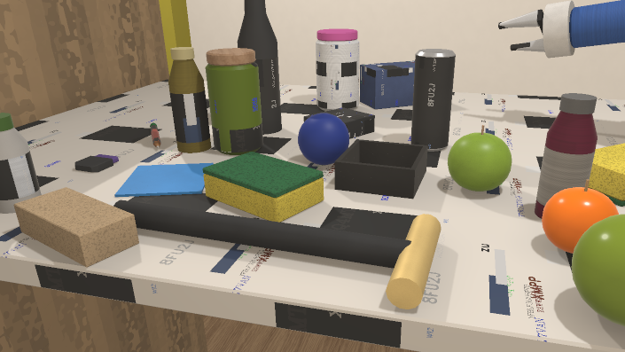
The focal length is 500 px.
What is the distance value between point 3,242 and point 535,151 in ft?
2.098

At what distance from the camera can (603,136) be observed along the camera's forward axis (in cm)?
73.4

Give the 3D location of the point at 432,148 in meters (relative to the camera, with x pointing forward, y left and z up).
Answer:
(0.684, -0.167, 0.038)

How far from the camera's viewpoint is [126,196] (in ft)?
1.865

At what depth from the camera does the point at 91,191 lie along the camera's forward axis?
0.587 metres

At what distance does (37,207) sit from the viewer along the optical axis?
473mm

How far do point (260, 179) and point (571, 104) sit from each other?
30.5 cm

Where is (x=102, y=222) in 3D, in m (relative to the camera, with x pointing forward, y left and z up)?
(0.439, 0.182, -0.040)

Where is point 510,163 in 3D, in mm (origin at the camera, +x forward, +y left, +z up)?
(530, -215, 13)

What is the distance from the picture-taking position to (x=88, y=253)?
0.425m

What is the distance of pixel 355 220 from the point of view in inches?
19.51

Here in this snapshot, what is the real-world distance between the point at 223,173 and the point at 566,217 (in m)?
0.333

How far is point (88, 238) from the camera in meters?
0.423

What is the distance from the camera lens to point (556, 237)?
409 mm

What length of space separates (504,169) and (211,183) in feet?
1.041

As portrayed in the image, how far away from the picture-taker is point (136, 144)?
29.57 inches
